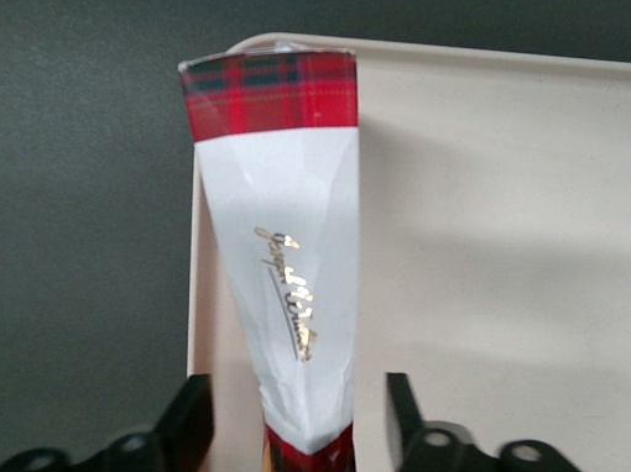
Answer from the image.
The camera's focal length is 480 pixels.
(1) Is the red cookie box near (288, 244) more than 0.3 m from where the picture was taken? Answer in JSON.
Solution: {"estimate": false}
